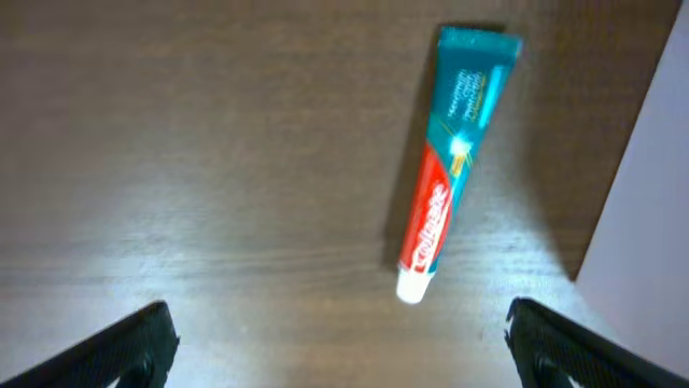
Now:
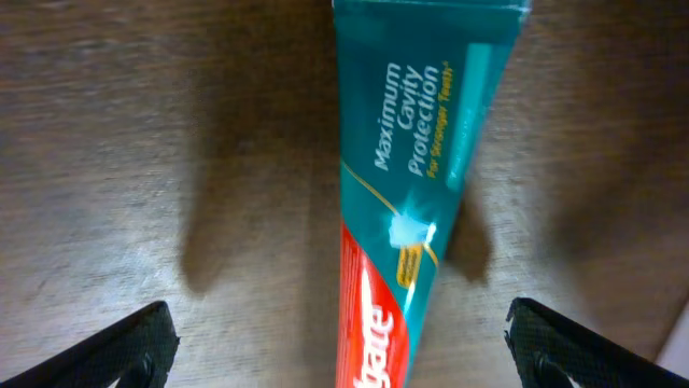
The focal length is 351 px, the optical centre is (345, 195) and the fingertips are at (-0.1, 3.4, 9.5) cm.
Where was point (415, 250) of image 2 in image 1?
[461, 157]
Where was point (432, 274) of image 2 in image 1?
[467, 171]
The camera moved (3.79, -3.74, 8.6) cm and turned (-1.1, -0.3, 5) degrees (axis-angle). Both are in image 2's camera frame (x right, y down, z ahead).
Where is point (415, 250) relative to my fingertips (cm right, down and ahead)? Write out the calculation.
In image 1: (461, 157)
Lens distortion: small
Corrected for the turn = (461, 157) rotated by (1.1, 0.3, -5) degrees = (459, 140)
Disparity in y = 140 - 250 = -110 px
Pixels from centre = 140 - 195 = -55 px
Depth = (focal length · move down - pixels from centre · move ahead) / disparity = (351 · (-3.74) - (-55) · 8.6) / (-110) = (-1312.74 - (-473)) / (-110) = -839.74 / (-110) = 7.6 cm
Right of the camera = (x - centre x) · depth / focal length = (415 - 345) · 7.6 / 351 = 1.5 cm
Down from the camera = (y - centre y) · depth / focal length = (250 - 195) · 7.6 / 351 = 1.2 cm
From the fingertips = (right, down, depth) - fingertips = (1.5, 1.2, 7.6) - (-0.1, 3.4, 9.5) = (1.6, -2.2, -1.9) cm
Between the fingers? no
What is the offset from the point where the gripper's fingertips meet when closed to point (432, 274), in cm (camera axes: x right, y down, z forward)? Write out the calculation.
In image 1: (467, 171)
Lens distortion: small
Corrected for the turn = (467, 171) rotated by (1.1, 0.3, -5) degrees = (466, 154)
Disparity in y = 154 - 274 = -120 px
Pixels from centre = 154 - 195 = -41 px
Depth = (focal length · move down - pixels from centre · move ahead) / disparity = (351 · (-3.74) - (-41) · 8.6) / (-120) = (-1312.74 - (-352.6)) / (-120) = -960.14 / (-120) = 8.0 cm
Right of the camera = (x - centre x) · depth / focal length = (432 - 345) · 8.0 / 351 = 2.0 cm
Down from the camera = (y - centre y) · depth / focal length = (274 - 195) · 8.0 / 351 = 1.8 cm
From the fingertips = (right, down, depth) - fingertips = (2.0, 1.8, 8.0) - (-0.1, 3.4, 9.5) = (2.1, -1.6, -1.5) cm
Between the fingers? no
